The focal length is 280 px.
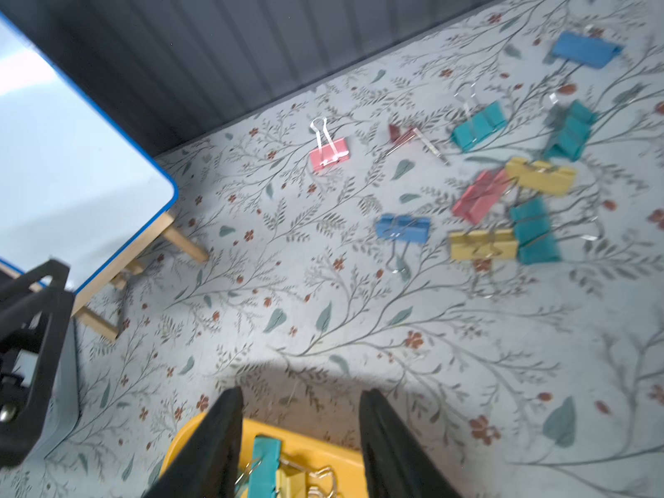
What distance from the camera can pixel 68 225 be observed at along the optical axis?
0.30 m

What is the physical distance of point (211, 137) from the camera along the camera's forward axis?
0.51m

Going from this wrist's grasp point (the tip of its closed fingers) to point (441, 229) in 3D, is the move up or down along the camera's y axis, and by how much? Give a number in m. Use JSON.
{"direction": "up", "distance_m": 0.068}

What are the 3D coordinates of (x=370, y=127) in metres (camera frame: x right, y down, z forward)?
(0.050, -0.155, 0.387)

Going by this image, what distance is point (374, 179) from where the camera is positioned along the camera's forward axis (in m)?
0.35

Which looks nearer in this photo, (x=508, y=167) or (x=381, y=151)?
(x=508, y=167)

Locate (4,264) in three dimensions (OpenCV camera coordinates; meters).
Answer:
(-0.391, 0.018, 0.293)

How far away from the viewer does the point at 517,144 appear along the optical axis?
31.1 cm

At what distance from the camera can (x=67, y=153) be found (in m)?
0.27

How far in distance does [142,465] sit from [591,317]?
459 millimetres

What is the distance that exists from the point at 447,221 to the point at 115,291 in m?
0.51

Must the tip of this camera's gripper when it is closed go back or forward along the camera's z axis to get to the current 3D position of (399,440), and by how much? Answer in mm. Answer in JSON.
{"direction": "back", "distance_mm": 24}

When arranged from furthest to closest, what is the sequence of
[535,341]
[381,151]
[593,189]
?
[381,151]
[593,189]
[535,341]

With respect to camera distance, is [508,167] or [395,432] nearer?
[395,432]

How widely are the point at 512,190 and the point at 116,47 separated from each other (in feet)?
1.93

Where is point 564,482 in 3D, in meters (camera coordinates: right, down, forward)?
(0.153, 0.145, 0.208)

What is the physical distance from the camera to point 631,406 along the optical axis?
21.3 cm

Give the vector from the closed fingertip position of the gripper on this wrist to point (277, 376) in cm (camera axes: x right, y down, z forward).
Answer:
(-5.1, 7.7, 20.0)

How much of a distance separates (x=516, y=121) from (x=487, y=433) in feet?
0.94

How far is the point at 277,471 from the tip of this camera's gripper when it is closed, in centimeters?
20.6

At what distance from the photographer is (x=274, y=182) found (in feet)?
1.34

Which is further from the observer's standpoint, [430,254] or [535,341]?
[430,254]

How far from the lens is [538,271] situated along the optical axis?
0.26m

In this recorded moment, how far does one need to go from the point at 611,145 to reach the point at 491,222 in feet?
0.39

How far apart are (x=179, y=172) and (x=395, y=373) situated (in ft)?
1.62

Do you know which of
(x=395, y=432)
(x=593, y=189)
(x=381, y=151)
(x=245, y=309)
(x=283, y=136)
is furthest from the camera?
(x=283, y=136)

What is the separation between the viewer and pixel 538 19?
1.192 ft
